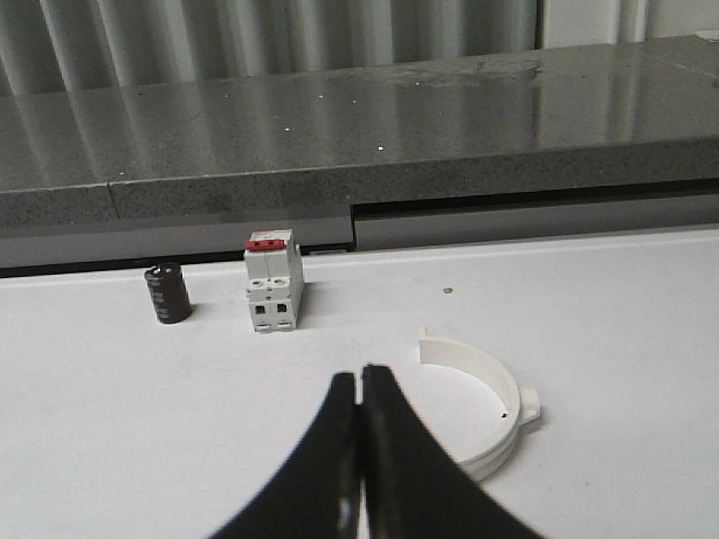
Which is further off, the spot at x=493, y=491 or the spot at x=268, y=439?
the spot at x=268, y=439

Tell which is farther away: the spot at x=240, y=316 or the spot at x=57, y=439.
the spot at x=240, y=316

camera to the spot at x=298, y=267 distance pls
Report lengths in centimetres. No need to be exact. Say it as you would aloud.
fifty-one centimetres

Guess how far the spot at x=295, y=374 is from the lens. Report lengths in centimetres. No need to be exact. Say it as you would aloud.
forty-three centimetres

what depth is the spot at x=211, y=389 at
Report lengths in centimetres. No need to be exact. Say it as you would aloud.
forty-two centimetres

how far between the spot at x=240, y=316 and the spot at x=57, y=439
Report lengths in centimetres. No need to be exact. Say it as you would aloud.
seventeen centimetres

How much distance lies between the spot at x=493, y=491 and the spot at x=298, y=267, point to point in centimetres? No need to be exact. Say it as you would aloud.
twenty-six centimetres

